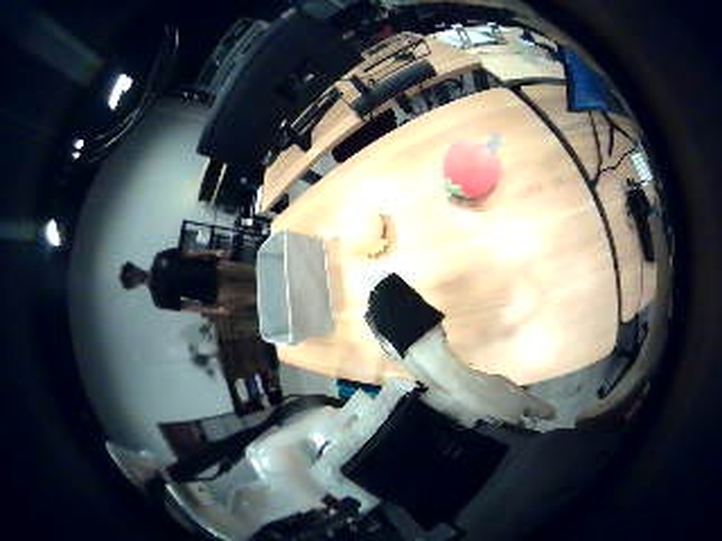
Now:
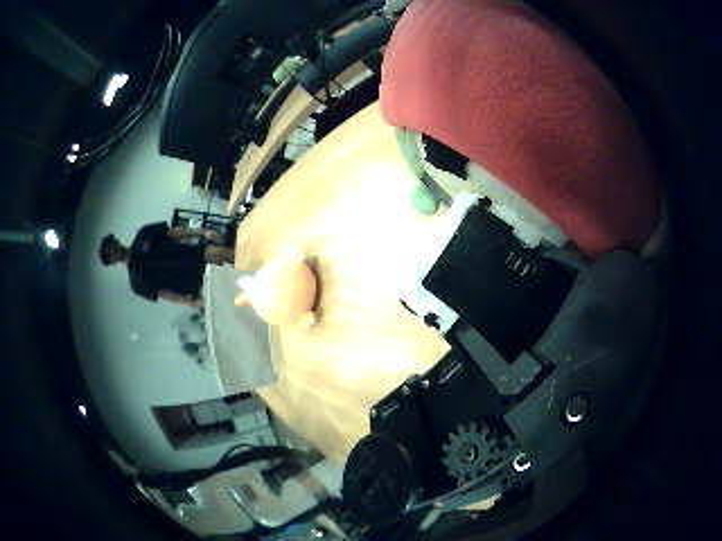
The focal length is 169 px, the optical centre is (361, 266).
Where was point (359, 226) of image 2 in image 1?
[408, 187]
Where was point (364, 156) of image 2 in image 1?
[403, 154]
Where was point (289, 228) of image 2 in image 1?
[348, 202]
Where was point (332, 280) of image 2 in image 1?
[394, 219]
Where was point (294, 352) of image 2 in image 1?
[360, 285]
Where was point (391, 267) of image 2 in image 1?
[430, 201]
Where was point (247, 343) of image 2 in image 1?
[313, 290]
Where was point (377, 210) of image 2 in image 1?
[417, 178]
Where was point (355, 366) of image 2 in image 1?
[417, 264]
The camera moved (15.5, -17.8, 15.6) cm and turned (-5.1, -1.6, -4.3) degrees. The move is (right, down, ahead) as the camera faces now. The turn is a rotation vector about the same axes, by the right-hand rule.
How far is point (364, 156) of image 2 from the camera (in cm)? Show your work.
Same point in image 1: (403, 154)
Lens distortion: too large to triangulate
Estimated depth ≈ 24.2 cm
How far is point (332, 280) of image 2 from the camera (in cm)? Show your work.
Same point in image 1: (394, 219)
Lens distortion: small
With the camera's turn undone = (394, 219) rotated by (5.1, 1.6, 4.3) degrees = (404, 205)
Disparity in y = 205 - 280 = -75 px
Pixels from centre = 205 - 266 = -61 px
Depth = (focal length * move down - pixels from centre * move ahead) / disparity = (169 * (-17.8) - (-61) * 15.6) / (-75) = (-3008.2 - (-951.6)) / (-75) = -2056.6 / (-75) = 27.4 cm
